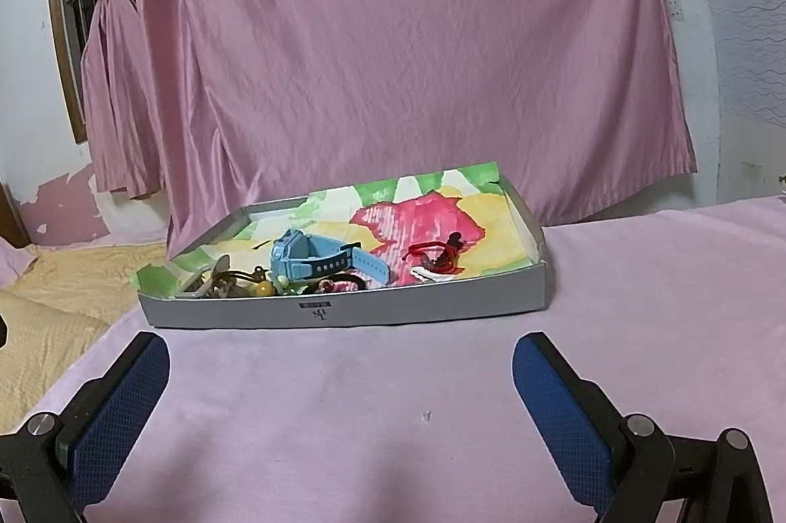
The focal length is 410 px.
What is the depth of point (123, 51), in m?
1.396
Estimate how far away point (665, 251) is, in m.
0.271
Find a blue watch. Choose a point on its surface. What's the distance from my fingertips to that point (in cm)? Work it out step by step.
Where the fingertips would meet: pixel (340, 332), depth ≈ 12.9 cm
Blue watch: pixel (298, 255), depth ≈ 37.8 cm
Ahead = object depth − fingertip depth = 37.8 − 12.9 = 24.9 cm
Right of the fingertips ≈ -3.6 cm
Down from the fingertips ≈ -0.4 cm
Straight-line distance = √(ahead² + right² + down²) = √(24.9² + (-3.6)² + (-0.4)²) = 25.2 cm
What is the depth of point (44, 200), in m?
1.900
